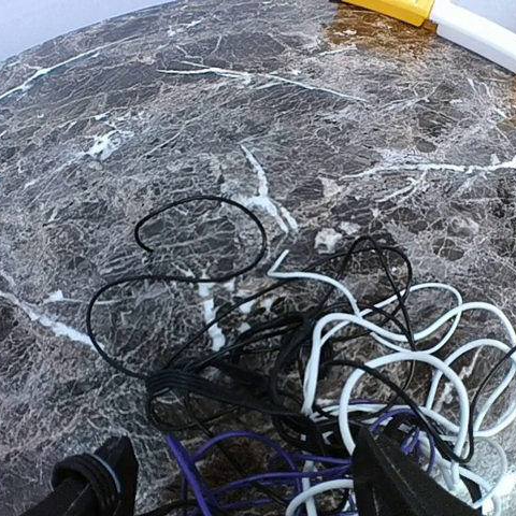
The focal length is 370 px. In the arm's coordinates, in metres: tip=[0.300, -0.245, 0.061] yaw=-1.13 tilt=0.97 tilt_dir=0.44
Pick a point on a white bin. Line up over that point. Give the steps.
White bin: at (505, 31)
Going straight down, the gripper lands at: (246, 458)
Offset right in the picture ≈ 0.270 m
Offset up in the picture ≈ 0.318 m
Picture right, in the arm's axes = (cos(yaw), sin(yaw)) = (cos(-1.13), sin(-1.13)) = (0.427, -0.904)
Picture up, in the arm's axes = (-sin(yaw), cos(yaw)) = (0.904, 0.427)
Move = offset right × picture right + offset up × picture up = 0.270 × (0.427, -0.904) + 0.318 × (0.904, 0.427) = (0.403, -0.108) m
New position = tip + move = (0.300, -0.245) + (0.403, -0.108) = (0.703, -0.353) m
Distance to move = √(0.403² + (-0.108)²) = 0.417 m
Lined up before the move (within 0.02 m)? 0.417 ≥ 0.02, so no
